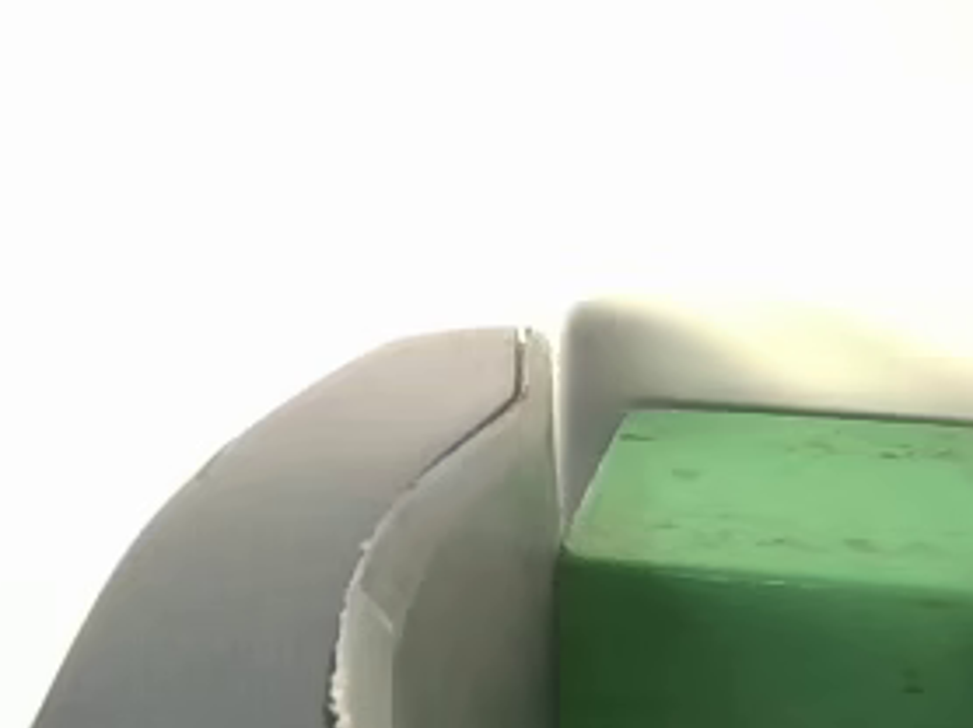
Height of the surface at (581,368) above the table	0 millimetres
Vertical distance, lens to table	151 millimetres
